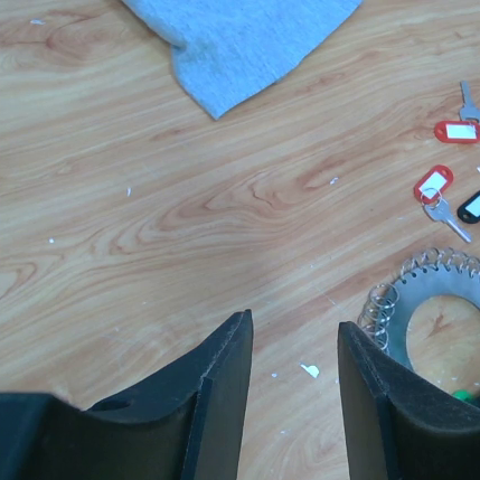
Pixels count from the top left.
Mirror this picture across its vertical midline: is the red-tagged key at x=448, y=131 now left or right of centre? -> left
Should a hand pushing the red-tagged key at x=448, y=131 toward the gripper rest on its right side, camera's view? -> yes
